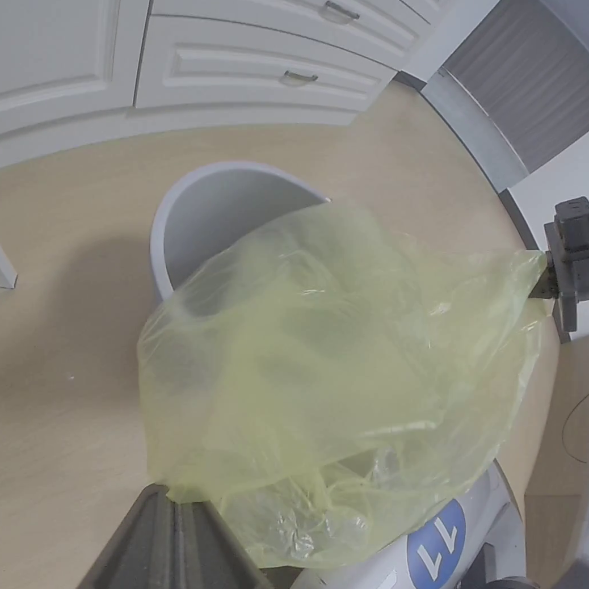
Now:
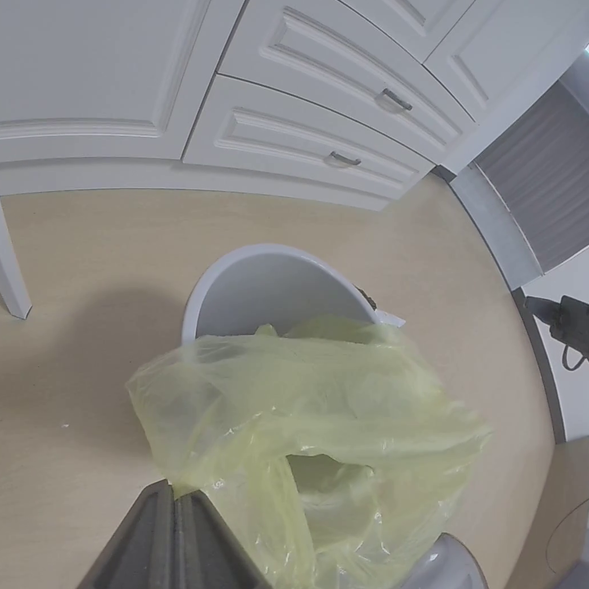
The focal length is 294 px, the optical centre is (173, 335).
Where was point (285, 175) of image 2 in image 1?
[242, 102]
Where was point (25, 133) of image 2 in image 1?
out of view
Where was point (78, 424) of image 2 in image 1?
[83, 373]
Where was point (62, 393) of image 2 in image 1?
[63, 348]
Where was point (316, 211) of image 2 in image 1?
[282, 134]
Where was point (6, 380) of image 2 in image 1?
[8, 348]
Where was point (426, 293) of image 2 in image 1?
[408, 201]
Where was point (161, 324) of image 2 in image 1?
[144, 266]
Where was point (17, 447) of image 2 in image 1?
[32, 407]
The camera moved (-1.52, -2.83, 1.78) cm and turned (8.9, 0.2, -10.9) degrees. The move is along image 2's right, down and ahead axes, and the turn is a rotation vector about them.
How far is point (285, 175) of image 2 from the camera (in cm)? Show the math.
Same point in image 1: (242, 102)
Lens distortion: too large to triangulate
Estimated depth ≈ 61.3 cm
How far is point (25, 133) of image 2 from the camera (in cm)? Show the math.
Same point in image 1: out of view, so can't triangulate
Estimated depth ≈ 36.5 cm
